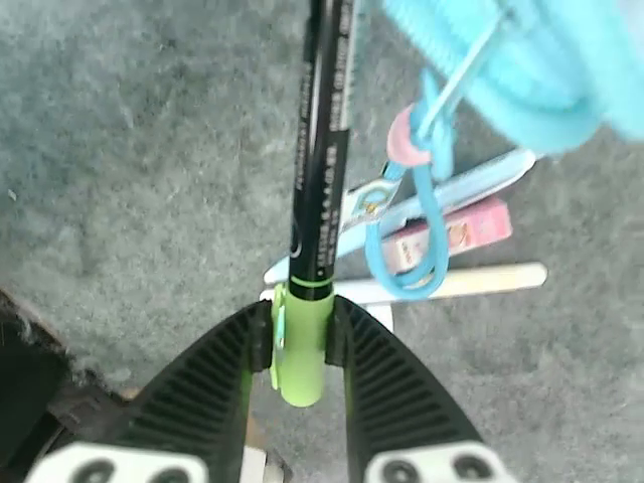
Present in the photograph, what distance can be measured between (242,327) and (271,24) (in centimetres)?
13.1

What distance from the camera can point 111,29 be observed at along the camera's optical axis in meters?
0.187

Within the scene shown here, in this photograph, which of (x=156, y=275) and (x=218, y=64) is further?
(x=156, y=275)

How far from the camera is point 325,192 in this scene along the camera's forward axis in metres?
0.108

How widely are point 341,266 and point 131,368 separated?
135 millimetres

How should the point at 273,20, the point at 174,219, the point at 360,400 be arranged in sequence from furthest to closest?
1. the point at 174,219
2. the point at 273,20
3. the point at 360,400

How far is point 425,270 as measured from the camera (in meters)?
0.220

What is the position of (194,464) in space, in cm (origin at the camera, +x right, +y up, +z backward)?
(-2.2, -3.6, -7.4)

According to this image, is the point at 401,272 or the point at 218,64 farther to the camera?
the point at 401,272

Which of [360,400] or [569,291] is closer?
[360,400]

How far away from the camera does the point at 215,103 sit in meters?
0.198

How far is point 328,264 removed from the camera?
118 millimetres

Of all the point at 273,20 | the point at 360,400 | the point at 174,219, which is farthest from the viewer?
the point at 174,219

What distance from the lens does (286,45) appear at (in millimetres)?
188

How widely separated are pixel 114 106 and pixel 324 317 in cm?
14.3

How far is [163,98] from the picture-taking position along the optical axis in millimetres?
198

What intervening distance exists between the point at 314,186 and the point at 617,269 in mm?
192

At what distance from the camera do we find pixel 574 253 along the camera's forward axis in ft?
0.737

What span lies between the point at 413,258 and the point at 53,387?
207mm

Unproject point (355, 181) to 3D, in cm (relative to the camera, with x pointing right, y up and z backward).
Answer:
(1.1, 2.8, -21.1)

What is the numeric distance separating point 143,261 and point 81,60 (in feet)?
0.311

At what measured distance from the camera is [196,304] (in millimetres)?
239

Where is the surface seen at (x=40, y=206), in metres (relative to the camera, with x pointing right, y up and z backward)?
(-0.140, 0.017, -0.219)
